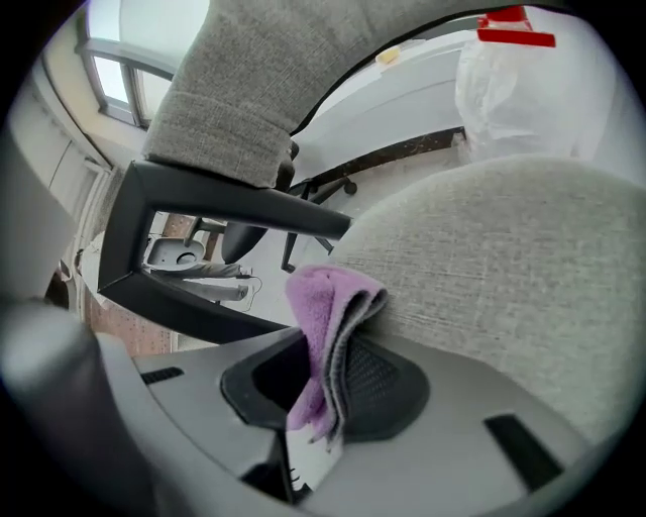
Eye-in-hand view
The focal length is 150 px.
Operator: Relative to the camera, is the folded purple cloth at x=328, y=302 nearer than the point at x=404, y=159? (yes/no)
Robot: yes
Operator: Give me the range from the camera to the black armrest at x=201, y=201. A rough figure will do.
Robot: 10 cm
Operator: Please estimate how far the black armrest at x=201, y=201 lies from the folded purple cloth at x=328, y=302. A rough figure will do.
Robot: 12 cm
Operator: how far is it the point at x=261, y=124 to the point at x=228, y=326
A rough figure will do.
Robot: 18 cm
Operator: Of the point at x=307, y=143 and the point at x=262, y=301, which has the smaller depth?
Robot: the point at x=307, y=143
Operator: What depth would a depth sensor at the camera report for the point at x=261, y=124? A rough figure will do.
Robot: 10 cm
Operator: Is the distance from the camera to the point at x=228, y=326 greater than the distance to the point at x=302, y=251? (yes/no)
Robot: no
